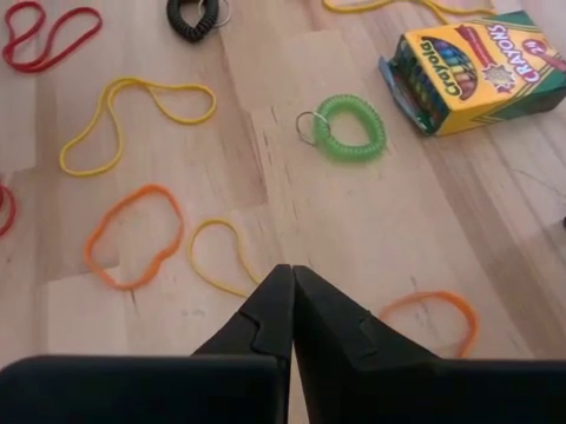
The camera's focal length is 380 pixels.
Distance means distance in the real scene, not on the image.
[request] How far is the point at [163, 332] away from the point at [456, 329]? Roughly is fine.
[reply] 0.16 m
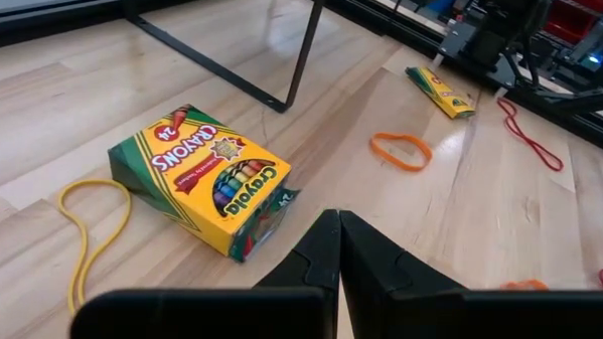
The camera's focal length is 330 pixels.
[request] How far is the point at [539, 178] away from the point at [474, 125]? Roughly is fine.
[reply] 0.10 m
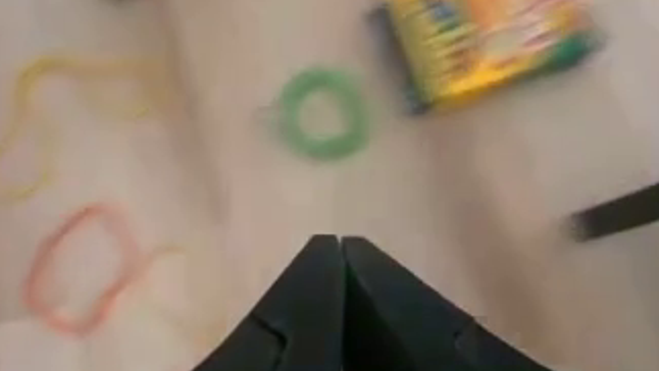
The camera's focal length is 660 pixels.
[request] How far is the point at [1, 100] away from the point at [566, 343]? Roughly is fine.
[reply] 0.33 m
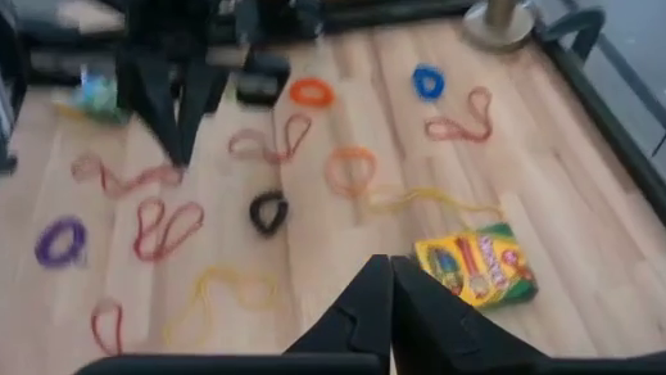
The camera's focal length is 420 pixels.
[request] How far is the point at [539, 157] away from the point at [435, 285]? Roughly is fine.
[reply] 0.45 m
